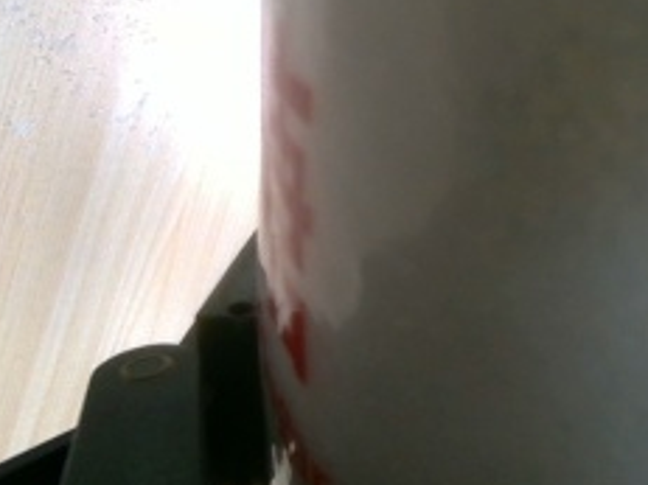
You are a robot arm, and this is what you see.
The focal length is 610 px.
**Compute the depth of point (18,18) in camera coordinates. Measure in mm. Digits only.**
181

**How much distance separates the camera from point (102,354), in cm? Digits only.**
27.2

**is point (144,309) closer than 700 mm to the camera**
Yes

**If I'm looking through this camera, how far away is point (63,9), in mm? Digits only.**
192

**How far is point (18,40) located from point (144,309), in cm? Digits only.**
13.7

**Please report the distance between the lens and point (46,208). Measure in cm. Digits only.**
21.5

